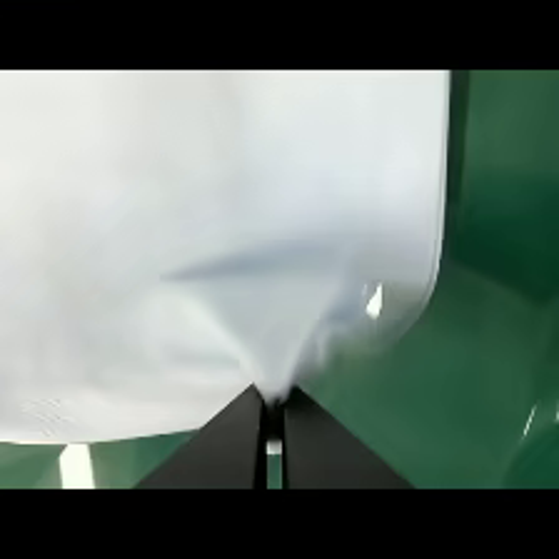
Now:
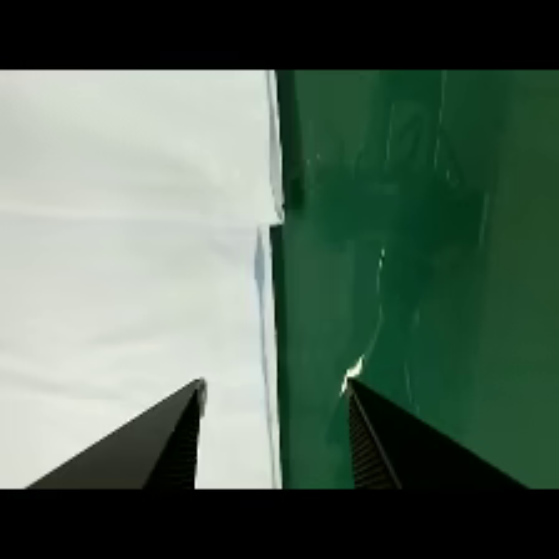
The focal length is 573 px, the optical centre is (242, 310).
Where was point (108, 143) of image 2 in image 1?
out of view
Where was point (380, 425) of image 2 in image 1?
on the gripper
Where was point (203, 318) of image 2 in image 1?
out of view
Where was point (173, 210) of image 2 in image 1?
out of view
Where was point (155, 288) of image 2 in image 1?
out of view
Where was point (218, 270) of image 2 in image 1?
out of view
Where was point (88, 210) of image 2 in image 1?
out of view
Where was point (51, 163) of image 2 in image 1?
out of view
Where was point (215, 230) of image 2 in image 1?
out of view
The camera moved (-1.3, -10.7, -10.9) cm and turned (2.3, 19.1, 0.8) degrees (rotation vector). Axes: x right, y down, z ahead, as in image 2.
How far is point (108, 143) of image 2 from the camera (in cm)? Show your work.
Match in image 1: out of view, so can't triangulate
Depth by eye ≈ 26.1 cm
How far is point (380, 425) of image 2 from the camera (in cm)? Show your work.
Match in image 1: it moves with the camera, so can't triangulate
Depth by eye ≈ 13.1 cm
